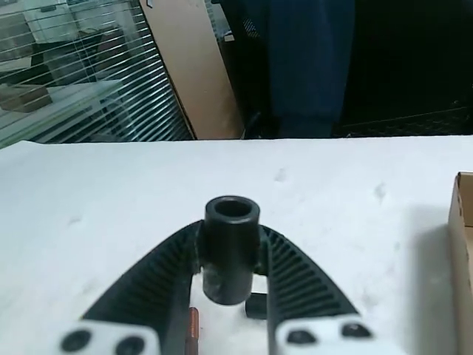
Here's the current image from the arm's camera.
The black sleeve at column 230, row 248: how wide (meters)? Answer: Roughly 0.023 metres.
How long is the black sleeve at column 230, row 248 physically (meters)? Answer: About 0.043 metres.
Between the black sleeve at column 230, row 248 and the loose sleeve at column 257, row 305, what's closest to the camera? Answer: The black sleeve is in front.
